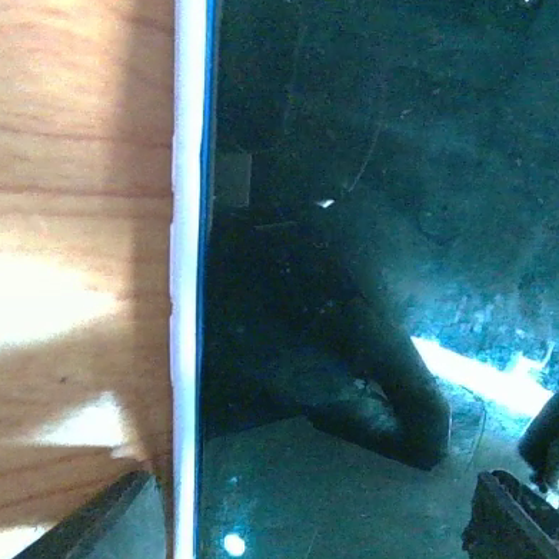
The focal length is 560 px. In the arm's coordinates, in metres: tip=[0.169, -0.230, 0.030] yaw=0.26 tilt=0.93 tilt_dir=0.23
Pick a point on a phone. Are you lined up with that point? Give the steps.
Phone: at (416, 137)
Where the gripper would land if it went straight down: (316, 505)
Offset right in the image ≈ 0.018 m
Offset up in the image ≈ 0.058 m
Image right, in the arm's axes = (cos(yaw), sin(yaw)) = (cos(0.26), sin(0.26)) = (0.966, 0.257)
Image up, in the arm's axes = (-sin(yaw), cos(yaw)) = (-0.257, 0.966)
Move = offset right · image right + offset up · image up = 0.018 · (0.966, 0.257) + 0.058 · (-0.257, 0.966) = (0.002, 0.061) m
Goal = tip + move = (0.169, -0.230) + (0.002, 0.061) = (0.171, -0.169) m
Distance to move = √(0.002² + 0.061²) = 0.061 m
Lined up (within 0.02 m)? 0.061 ≥ 0.02, so no
